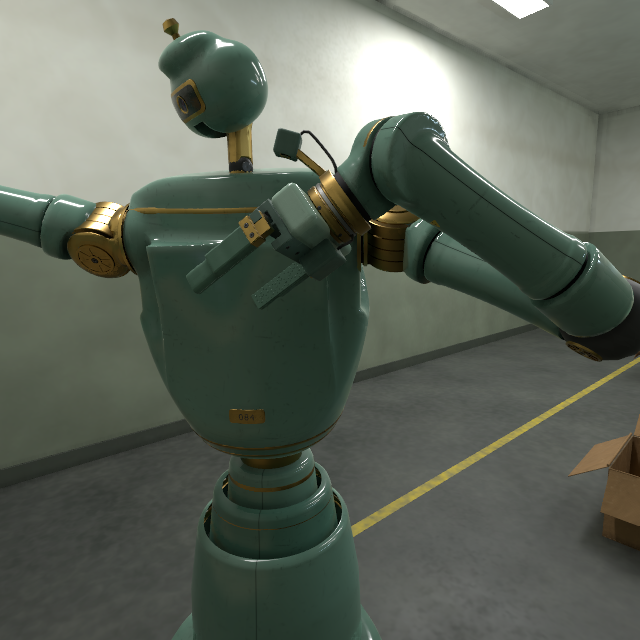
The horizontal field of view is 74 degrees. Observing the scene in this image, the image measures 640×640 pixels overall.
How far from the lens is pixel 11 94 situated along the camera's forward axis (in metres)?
1.853

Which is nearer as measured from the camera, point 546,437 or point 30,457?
point 30,457

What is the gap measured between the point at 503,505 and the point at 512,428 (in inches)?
33.16

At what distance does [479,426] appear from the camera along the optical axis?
253.9 cm

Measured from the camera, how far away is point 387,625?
3.973 ft

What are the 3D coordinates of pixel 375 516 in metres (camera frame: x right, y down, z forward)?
(0.226, 0.799, 1.706)

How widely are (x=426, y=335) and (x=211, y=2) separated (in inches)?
118.26

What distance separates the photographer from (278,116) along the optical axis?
271.4 cm

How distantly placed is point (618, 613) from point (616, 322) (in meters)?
1.322

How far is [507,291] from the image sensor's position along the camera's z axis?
1.663ft

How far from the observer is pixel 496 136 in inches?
172.21

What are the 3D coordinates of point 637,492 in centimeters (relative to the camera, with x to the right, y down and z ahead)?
(108.6, 59.0, 143.6)

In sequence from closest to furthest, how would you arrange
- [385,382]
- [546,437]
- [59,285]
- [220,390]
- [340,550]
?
[220,390]
[340,550]
[59,285]
[546,437]
[385,382]

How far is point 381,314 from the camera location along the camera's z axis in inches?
139.86

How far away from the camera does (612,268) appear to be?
0.403 m

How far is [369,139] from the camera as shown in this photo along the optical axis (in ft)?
1.236

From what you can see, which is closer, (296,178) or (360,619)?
(296,178)

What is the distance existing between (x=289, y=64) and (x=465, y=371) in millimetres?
2740

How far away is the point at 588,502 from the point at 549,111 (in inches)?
193.75

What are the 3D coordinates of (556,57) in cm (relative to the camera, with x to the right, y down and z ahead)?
(233.6, -259.2, 414.4)

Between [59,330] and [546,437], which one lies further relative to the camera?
[546,437]

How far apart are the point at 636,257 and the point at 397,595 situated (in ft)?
21.056

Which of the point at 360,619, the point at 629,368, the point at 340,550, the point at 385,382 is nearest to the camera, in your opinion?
the point at 340,550
